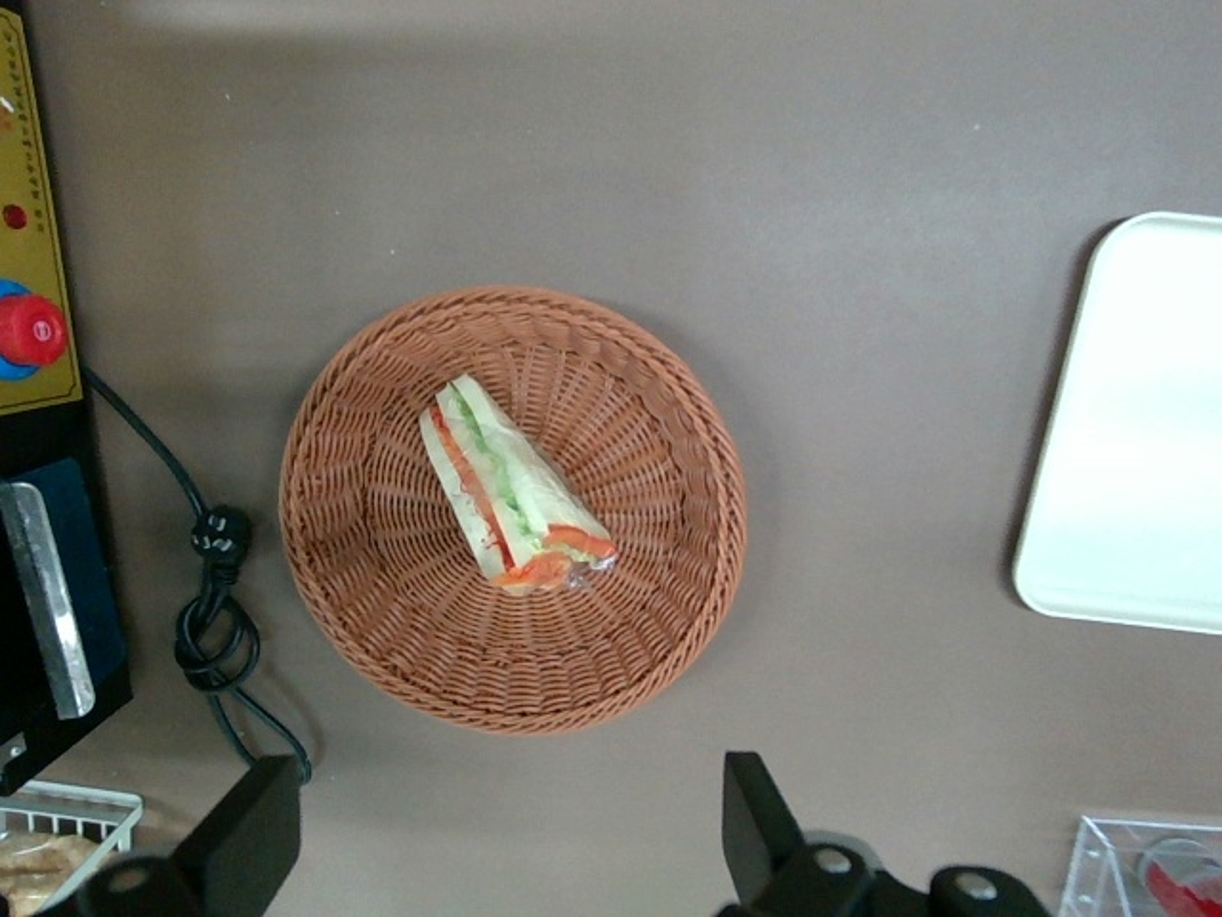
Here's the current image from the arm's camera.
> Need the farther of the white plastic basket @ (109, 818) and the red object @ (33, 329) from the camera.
The white plastic basket.
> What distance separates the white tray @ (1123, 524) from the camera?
Roughly 499 mm.
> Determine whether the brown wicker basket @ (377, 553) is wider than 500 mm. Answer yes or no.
No.
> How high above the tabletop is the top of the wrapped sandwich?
Roughly 130 mm.
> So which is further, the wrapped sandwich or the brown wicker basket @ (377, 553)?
The brown wicker basket.
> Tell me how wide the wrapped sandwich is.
Roughly 63 mm.
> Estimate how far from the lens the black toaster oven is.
Roughly 437 mm.
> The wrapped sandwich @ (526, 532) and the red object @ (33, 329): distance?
Roughly 326 mm.
